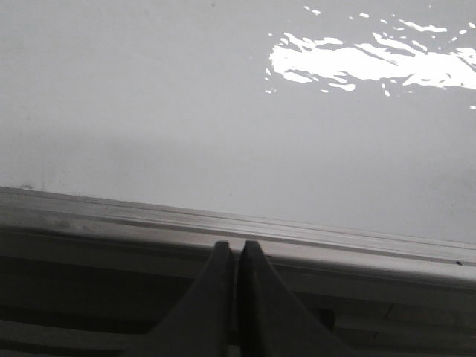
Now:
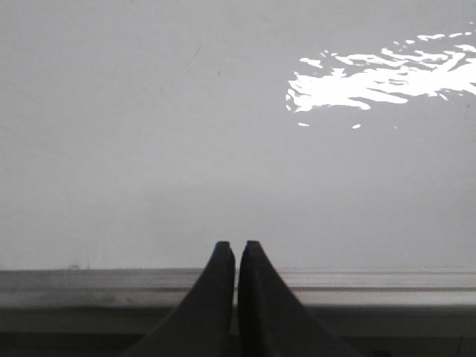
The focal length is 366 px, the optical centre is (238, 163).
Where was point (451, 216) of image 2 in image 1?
[427, 186]
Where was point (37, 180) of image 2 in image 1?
out of view
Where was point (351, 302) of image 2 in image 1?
[315, 257]
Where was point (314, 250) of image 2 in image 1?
[286, 202]
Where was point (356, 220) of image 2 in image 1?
[333, 178]
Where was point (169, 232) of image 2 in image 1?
[136, 164]
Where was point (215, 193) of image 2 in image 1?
[191, 131]
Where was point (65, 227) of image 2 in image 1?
[20, 143]
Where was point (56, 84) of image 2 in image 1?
out of view
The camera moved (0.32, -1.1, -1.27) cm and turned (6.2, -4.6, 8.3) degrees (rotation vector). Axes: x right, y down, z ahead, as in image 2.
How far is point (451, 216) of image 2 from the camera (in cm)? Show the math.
Same point in image 1: (427, 186)
Lens distortion: small
Corrected for the turn = (427, 186) rotated by (-6.2, 4.6, -8.3) degrees = (472, 197)
Disparity in x = 472 − 451 = 21 px
Pixels from centre = 472 − 238 = 234 px
Depth = (focal length × move right − pixels from centre × move ahead) / disparity = (366 × 0.32 − 234 × (-1.27)) / 21 = (117.12 − (-297.18)) / 21 = 414.3 / 21 = 19.7 cm
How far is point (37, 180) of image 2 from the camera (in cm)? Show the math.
Same point in image 1: out of view, so can't triangulate
Depth ≈ 22.6 cm
